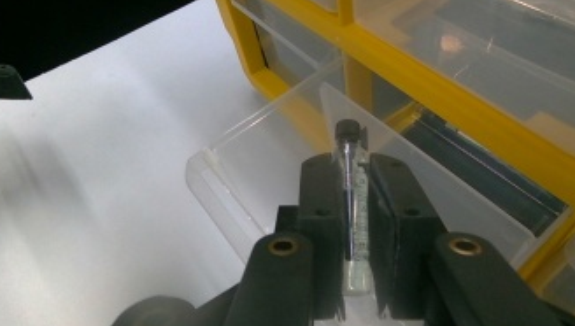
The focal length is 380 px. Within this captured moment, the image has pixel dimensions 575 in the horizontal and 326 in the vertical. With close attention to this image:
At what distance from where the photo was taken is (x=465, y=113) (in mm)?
135

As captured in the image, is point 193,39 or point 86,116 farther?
point 193,39

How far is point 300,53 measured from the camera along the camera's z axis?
0.697 ft

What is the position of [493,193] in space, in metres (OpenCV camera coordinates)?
(0.129, 0.019, 0.229)

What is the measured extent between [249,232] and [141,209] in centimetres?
18.2

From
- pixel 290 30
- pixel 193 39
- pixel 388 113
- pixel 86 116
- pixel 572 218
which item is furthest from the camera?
pixel 193 39

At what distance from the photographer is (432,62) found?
5.78 inches

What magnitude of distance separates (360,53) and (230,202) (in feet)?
0.293

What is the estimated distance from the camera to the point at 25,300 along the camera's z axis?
263 millimetres

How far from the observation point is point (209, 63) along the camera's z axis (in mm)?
382

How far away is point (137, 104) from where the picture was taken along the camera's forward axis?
1.197 feet

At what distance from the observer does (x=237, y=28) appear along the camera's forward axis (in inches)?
11.52

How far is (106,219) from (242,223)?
7.49 inches

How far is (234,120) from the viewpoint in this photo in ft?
1.071

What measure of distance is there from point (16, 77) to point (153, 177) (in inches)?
4.28

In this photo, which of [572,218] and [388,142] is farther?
[388,142]

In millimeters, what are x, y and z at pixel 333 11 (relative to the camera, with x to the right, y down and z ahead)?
(23, -73, 182)

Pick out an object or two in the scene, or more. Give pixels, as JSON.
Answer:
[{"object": "black cap", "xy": [347, 130]}]
